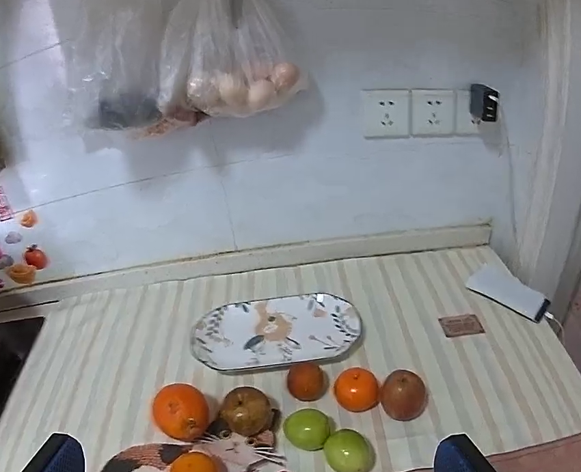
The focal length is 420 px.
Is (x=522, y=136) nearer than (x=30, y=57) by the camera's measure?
No

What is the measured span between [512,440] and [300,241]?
54.1 cm

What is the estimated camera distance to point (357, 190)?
31.47 inches

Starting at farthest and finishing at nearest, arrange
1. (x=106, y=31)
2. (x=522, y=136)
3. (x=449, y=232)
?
(x=449, y=232)
(x=522, y=136)
(x=106, y=31)

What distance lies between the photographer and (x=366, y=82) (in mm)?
691

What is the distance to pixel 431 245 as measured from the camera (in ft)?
2.823

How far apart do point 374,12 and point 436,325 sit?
0.531 m

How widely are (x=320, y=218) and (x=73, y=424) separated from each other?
1.903 feet

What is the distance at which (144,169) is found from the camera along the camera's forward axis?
74.0 cm

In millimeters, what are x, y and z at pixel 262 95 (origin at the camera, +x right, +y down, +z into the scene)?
(-39, -213, 612)

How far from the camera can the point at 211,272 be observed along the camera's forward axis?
85.1 cm

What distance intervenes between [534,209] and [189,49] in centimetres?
65.9

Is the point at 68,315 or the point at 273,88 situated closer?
the point at 273,88

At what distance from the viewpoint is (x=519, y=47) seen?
2.144ft

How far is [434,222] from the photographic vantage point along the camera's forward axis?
847mm

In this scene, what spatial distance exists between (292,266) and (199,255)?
191 millimetres

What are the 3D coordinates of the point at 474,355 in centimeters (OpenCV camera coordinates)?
(29.3, 17.6, 60.2)

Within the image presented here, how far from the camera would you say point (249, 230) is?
0.828 metres

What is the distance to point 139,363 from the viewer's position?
0.657 meters

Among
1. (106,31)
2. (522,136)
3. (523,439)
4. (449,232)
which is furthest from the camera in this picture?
(449,232)

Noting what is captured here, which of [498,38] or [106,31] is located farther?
[498,38]

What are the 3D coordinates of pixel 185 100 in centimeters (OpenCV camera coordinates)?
(-15.0, -20.5, 59.5)

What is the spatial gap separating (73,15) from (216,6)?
9.78 inches
